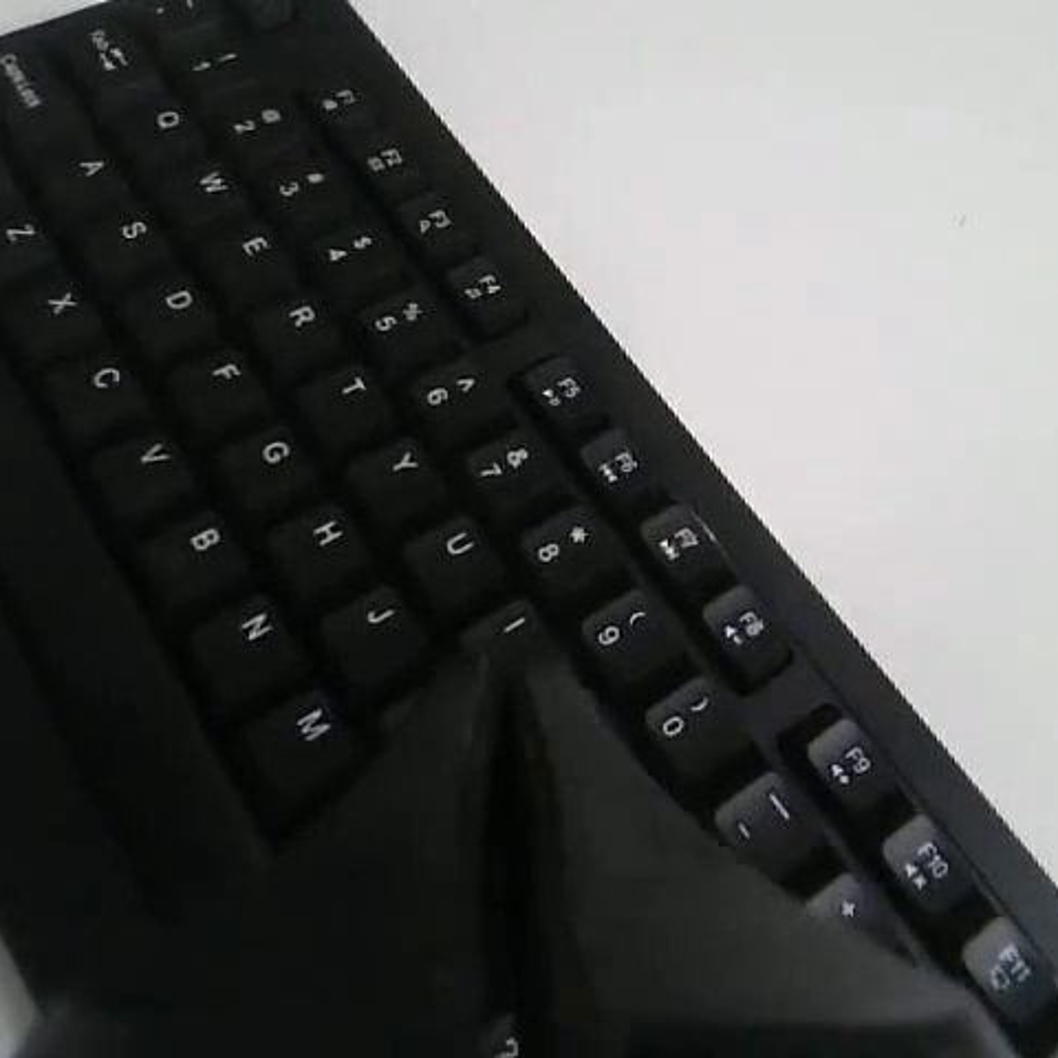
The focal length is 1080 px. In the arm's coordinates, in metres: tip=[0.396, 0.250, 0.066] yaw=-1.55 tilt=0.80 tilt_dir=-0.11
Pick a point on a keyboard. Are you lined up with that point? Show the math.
Keyboard: pixel (208, 419)
Spot straight below the gripper: (437, 851)
Gap right in the image ≈ -0.044 m
Gap up in the image ≈ 0.075 m
Image right, in the arm's axes = (cos(yaw), sin(yaw)) = (cos(-1.55), sin(-1.55)) = (0.021, -1.000)
Image up, in the arm's axes = (-sin(yaw), cos(yaw)) = (1.000, 0.021)
Move = gap right · image right + gap up · image up = -0.044 · (0.021, -1.000) + 0.075 · (1.000, 0.021) = (0.074, 0.046) m
Goal = tip + move = (0.396, 0.250) + (0.074, 0.046) = (0.470, 0.296) m
Length of the move = √(0.074² + 0.046²) = 0.087 m
Lined up (within 0.02 m)? 0.087 ≥ 0.02, so no
